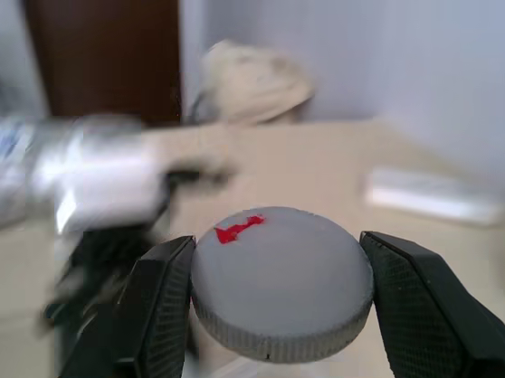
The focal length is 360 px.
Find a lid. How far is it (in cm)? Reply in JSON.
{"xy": [281, 281], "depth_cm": 9.0}
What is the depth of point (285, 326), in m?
0.079
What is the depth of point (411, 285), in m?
0.073
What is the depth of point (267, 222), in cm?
10.9
